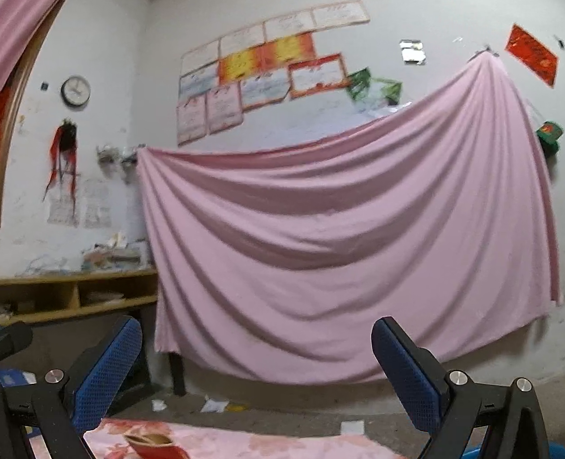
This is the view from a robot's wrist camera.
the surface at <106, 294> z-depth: 100.4 centimetres
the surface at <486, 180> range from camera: 83.1 centimetres
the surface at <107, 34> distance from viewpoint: 126.4 centimetres
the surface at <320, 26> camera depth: 114.6 centimetres
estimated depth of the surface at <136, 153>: 138.0 centimetres
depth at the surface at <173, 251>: 118.0 centimetres
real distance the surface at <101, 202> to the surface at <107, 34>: 124.4 centimetres
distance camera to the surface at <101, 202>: 128.1 centimetres
